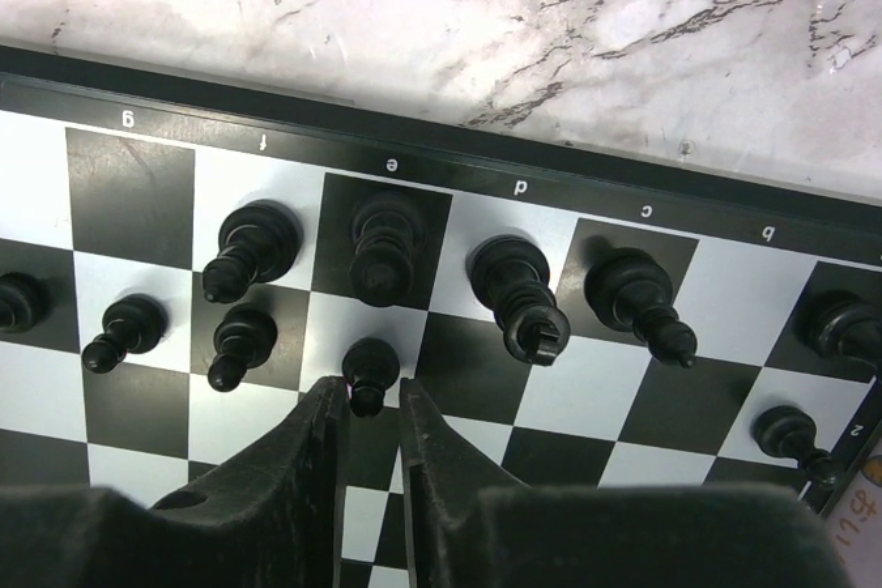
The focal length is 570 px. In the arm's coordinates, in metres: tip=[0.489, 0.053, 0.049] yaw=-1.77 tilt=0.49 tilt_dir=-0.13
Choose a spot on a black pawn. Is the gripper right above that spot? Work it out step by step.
Black pawn: at (9, 297)
Going straight down, the gripper lands at: (372, 388)
Error right in the picture ≈ -0.096 m
Error up in the picture ≈ 0.024 m
Picture right, in the arm's axes = (cos(yaw), sin(yaw)) = (cos(-1.77), sin(-1.77)) = (-0.198, -0.980)
Picture up, in the arm's axes = (-sin(yaw), cos(yaw)) = (0.980, -0.198)
Move = error right * picture right + error up * picture up = -0.096 * (-0.198, -0.980) + 0.024 * (0.980, -0.198) = (0.043, 0.089) m
Target = tip + move = (0.489, 0.053) + (0.043, 0.089) = (0.532, 0.142) m
Length of the move = sqrt(0.043^2 + 0.089^2) = 0.099 m
Lined up (within 0.02 m)? 0.099 >= 0.02, so no
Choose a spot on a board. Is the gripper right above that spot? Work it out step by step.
Board: at (76, 163)
Going straight down, the gripper lands at: (372, 388)
Error right in the picture ≈ -0.072 m
Error up in the picture ≈ 0.057 m
Picture right, in the arm's axes = (cos(yaw), sin(yaw)) = (cos(-1.77), sin(-1.77)) = (-0.198, -0.980)
Picture up, in the arm's axes = (-sin(yaw), cos(yaw)) = (0.980, -0.198)
Move = error right * picture right + error up * picture up = -0.072 * (-0.198, -0.980) + 0.057 * (0.980, -0.198) = (0.070, 0.059) m
Target = tip + move = (0.489, 0.053) + (0.070, 0.059) = (0.559, 0.112) m
Length of the move = sqrt(0.070^2 + 0.059^2) = 0.092 m
Lined up (within 0.02 m)? 0.092 >= 0.02, so no
